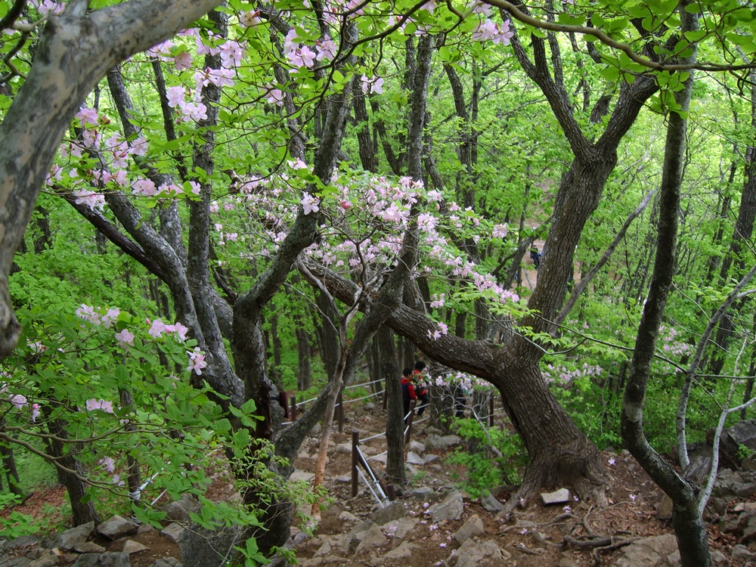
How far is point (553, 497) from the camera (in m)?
5.992
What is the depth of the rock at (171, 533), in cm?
753.9
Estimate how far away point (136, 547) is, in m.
7.137
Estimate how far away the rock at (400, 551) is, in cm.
584.0
